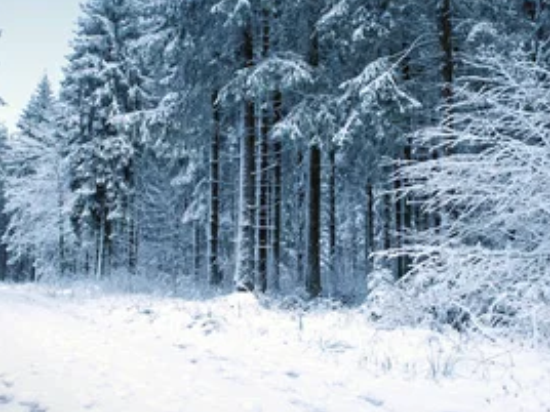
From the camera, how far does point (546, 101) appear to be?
5.91 m

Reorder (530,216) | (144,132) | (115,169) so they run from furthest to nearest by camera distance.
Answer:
(115,169), (144,132), (530,216)

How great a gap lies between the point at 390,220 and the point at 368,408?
13.1 meters

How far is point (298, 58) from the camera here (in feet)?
42.3

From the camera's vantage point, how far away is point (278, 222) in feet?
60.3

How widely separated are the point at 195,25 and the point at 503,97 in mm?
9935

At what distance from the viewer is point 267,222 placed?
19037mm

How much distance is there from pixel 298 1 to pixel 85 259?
28224 millimetres

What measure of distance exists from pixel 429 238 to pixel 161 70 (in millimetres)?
14325

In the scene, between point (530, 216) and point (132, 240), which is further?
point (132, 240)

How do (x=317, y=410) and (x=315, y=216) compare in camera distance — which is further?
(x=315, y=216)

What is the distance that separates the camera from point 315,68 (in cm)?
1327

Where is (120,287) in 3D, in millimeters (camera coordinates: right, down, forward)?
(-4563, 2405, 17161)

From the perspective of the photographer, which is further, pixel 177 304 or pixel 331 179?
pixel 331 179

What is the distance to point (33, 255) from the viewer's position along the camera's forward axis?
42.6m

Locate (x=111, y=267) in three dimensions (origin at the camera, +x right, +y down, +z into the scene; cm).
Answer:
(-756, 281, 2692)

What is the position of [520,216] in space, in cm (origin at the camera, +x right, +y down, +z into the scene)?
(301, 12, 634)

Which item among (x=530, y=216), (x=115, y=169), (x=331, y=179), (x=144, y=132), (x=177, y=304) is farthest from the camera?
(x=115, y=169)

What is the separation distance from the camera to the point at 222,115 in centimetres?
1616

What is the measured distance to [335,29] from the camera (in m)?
12.8

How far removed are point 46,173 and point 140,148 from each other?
14.3 m

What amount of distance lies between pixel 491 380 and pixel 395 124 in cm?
821

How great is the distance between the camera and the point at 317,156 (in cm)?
1360
